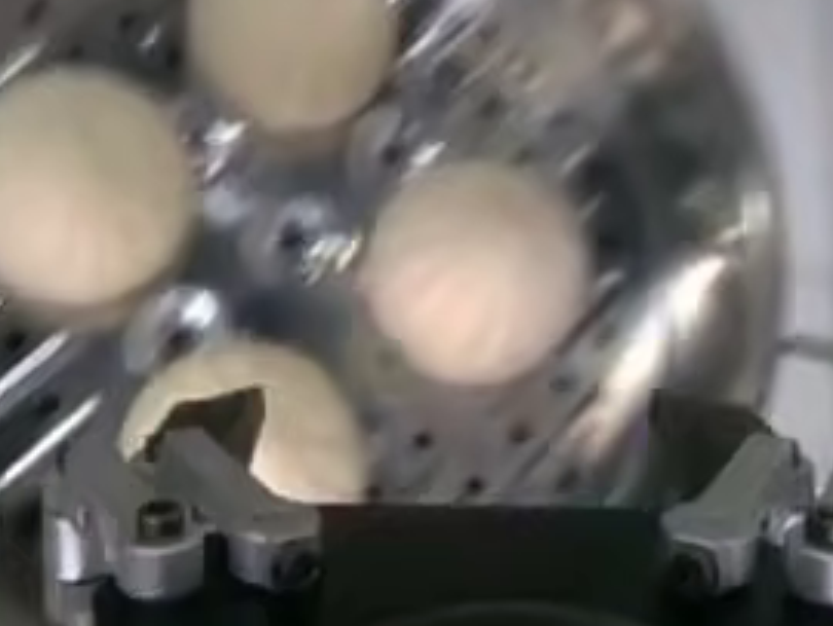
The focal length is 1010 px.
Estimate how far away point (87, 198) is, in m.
0.308
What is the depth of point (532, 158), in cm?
37.8
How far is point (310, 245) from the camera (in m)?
0.361
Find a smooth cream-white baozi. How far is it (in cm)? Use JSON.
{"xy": [479, 263], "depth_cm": 33.1}
